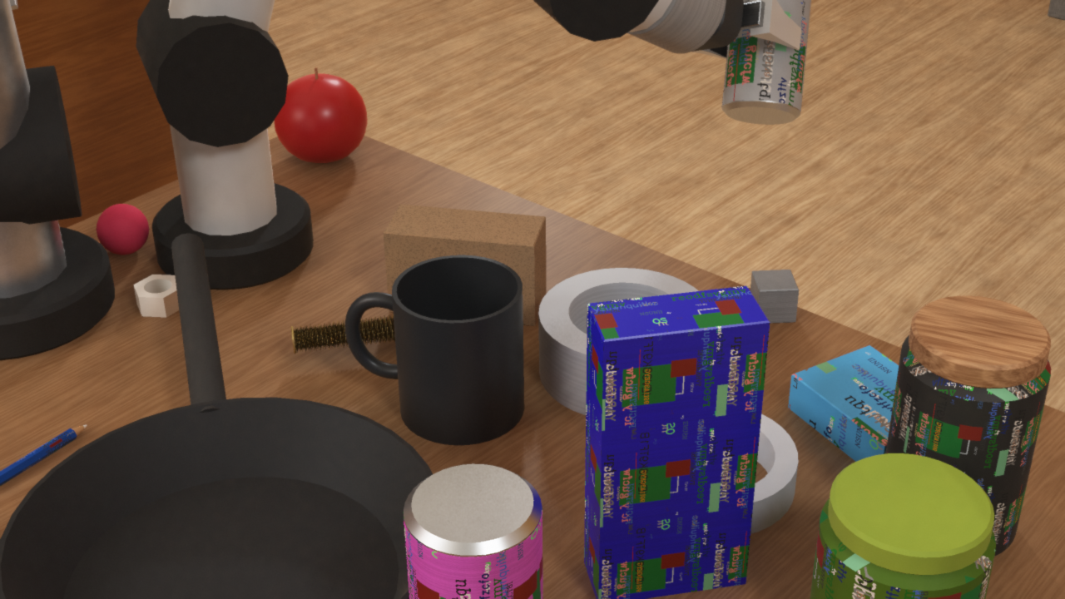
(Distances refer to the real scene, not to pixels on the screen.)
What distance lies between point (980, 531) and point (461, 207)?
59.6 centimetres

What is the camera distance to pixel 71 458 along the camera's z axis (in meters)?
0.839

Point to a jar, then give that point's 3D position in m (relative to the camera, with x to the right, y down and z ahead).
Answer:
(974, 396), at (0.232, 0.051, 0.757)

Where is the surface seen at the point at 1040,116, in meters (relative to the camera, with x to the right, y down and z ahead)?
(1.082, -0.389, 3.067)

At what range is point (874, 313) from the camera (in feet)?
7.912

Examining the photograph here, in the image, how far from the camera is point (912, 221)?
268.0cm

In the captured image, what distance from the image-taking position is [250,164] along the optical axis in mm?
1066

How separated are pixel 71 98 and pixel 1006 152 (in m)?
2.101

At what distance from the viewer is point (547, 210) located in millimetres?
1188

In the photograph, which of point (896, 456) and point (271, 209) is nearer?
point (896, 456)

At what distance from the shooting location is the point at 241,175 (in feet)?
3.493

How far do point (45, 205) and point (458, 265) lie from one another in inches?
11.32

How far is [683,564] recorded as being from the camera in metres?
0.791

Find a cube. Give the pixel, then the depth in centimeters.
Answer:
[775, 294], 102.5 centimeters

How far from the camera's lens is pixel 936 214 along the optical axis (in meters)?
2.704

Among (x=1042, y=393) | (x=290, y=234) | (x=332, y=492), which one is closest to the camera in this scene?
(x=1042, y=393)

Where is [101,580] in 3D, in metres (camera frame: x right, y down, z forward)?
(-0.243, 0.158, 0.811)

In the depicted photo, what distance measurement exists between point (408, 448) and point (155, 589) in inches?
6.38

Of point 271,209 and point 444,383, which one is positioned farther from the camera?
point 271,209
